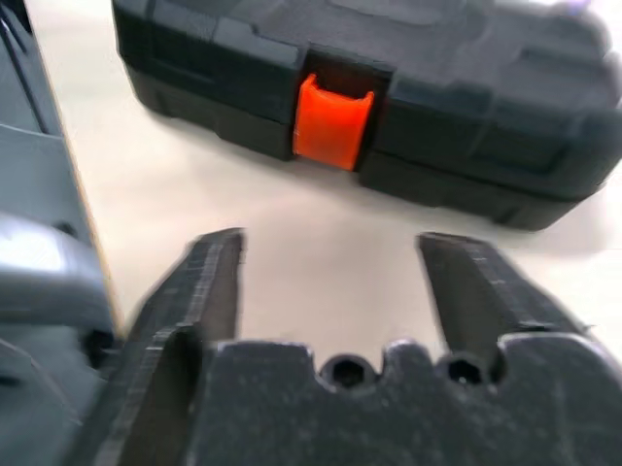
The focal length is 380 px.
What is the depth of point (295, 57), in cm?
14.9
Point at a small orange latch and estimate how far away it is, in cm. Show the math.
Pixel: (331, 118)
Edge pixels: (296, 112), (363, 131)
Size in pixels = sqrt((363 - 296)**2 + (131 - 112)**2) = 70 px
Actual size ~ 2.8 cm
Depth = focal length * actual size / size in pixels = 380 * 2.8 / 70 = 15.2 cm
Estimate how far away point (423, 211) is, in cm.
18.4
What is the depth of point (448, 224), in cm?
17.9
